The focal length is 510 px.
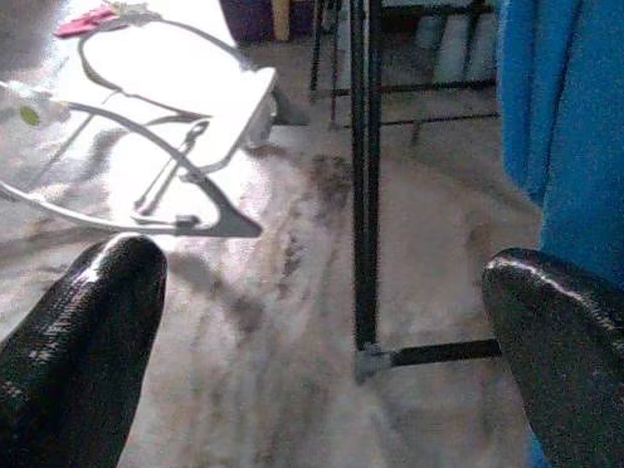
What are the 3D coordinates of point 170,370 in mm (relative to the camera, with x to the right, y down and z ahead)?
(-220, 212, 781)

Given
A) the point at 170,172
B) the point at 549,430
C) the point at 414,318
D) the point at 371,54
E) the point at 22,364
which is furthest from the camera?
the point at 170,172

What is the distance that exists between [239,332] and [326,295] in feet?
0.535

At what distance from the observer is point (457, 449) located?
27.92 inches

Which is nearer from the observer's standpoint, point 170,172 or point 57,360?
point 57,360

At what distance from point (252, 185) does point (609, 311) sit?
40.06 inches

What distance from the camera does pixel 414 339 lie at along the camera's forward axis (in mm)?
829

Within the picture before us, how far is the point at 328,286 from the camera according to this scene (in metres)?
0.896

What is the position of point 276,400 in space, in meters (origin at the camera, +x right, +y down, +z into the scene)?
(-0.054, 0.248, 0.754)

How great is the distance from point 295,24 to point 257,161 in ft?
1.815

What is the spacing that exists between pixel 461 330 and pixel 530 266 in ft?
2.604

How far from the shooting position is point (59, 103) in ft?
2.632

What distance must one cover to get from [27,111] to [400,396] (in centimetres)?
73.6

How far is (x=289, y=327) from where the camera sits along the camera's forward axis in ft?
2.749

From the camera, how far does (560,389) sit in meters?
0.078

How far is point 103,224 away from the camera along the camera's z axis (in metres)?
0.967

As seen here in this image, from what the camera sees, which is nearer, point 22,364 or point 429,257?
point 22,364

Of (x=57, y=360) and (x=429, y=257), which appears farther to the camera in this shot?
(x=429, y=257)

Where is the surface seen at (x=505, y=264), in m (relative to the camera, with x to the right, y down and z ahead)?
(0.036, 0.006, 0.097)

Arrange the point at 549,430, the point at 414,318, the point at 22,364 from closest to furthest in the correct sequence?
the point at 22,364 < the point at 549,430 < the point at 414,318

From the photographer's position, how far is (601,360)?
0.227 ft

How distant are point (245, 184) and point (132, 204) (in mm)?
235

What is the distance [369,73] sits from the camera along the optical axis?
0.585 meters
